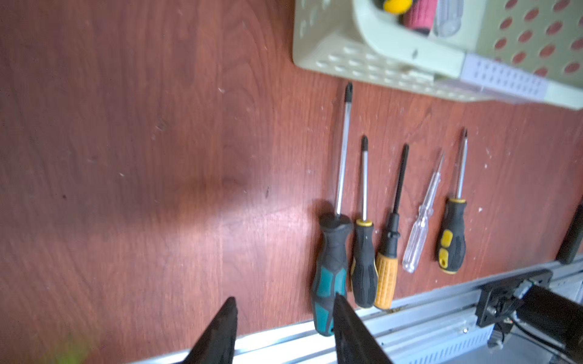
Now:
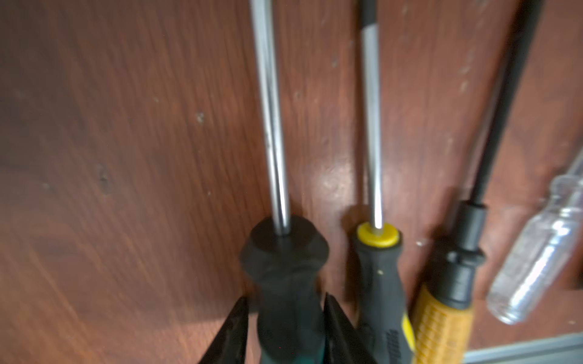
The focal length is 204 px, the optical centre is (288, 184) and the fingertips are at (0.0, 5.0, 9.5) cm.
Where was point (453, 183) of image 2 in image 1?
[387, 205]
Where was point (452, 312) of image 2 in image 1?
[390, 260]
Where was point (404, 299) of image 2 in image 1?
[373, 253]
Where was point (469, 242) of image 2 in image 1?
[394, 228]
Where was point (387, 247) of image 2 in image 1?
[368, 226]
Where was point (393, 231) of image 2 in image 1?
[370, 220]
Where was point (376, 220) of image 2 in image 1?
[363, 217]
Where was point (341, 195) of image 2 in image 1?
[351, 207]
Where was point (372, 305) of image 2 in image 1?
[362, 253]
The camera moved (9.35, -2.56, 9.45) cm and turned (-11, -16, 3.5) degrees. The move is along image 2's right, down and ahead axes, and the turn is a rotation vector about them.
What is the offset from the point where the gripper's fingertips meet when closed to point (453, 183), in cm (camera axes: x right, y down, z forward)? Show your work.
Match in image 1: (387, 205)
Lens distortion: small, but non-square pixels can throw off triangulation
Depth by eye: about 8.4 cm
Right of the camera = (x - centre x) * depth / focal length = (453 - 288) * 8.4 / 204 = 6.8 cm
Down from the camera = (y - centre y) * depth / focal length = (183 - 184) * 8.4 / 204 = 0.0 cm
Offset = (right, down, depth) - fingertips = (6.8, 0.0, 8.4) - (0.0, 5.0, 9.5) = (6.8, -5.0, -1.1) cm
Between the fingers? no
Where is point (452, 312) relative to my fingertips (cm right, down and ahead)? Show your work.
Match in image 1: (390, 260)
Lens distortion: small
With the camera's turn undone = (390, 260) rotated by (11, 16, -3.5) degrees = (471, 220)
Parallax in y = 220 - 312 = -92 px
Pixels from centre = 220 - 184 = 36 px
Depth = (focal length * move down - pixels from centre * move ahead) / parallax = (204 * (-2.56) - 36 * 9.45) / (-92) = (-522.24 - 340.2) / (-92) = -862.44 / (-92) = 9.4 cm
Right of the camera: about 7.6 cm
Down from the camera: about 5.5 cm
Offset = (right, down, depth) - fingertips = (7.6, 5.5, 9.4) - (0.0, 5.0, 9.5) = (7.6, 0.5, -0.1) cm
Between the fingers? no
